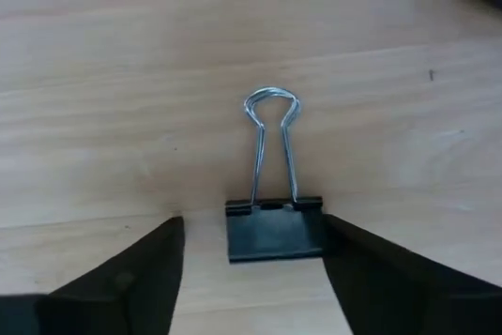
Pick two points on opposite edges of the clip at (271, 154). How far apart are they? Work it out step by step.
Actual size: about 5.6 cm
Endpoints: (267, 87), (278, 259)
Apparent size = sqrt((278 - 267)^2 + (259 - 87)^2) = 172 px
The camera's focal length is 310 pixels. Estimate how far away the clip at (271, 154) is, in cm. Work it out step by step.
Distance from the camera = focal length * actual size / apparent size = 310 * 5.6 / 172 = 10.1 cm
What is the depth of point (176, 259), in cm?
9.3
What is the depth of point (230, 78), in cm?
8.8
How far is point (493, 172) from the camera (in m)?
0.102
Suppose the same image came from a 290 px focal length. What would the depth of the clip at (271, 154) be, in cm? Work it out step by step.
Distance from the camera = focal length * actual size / apparent size = 290 * 5.6 / 172 = 9.4 cm
